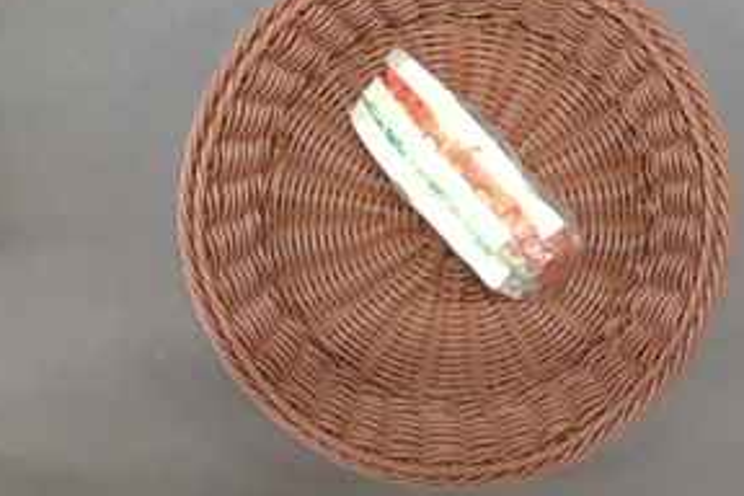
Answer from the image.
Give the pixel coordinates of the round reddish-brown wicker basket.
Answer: (288, 329)
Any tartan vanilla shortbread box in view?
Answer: No.
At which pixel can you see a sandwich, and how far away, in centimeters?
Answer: (461, 171), 47.8cm
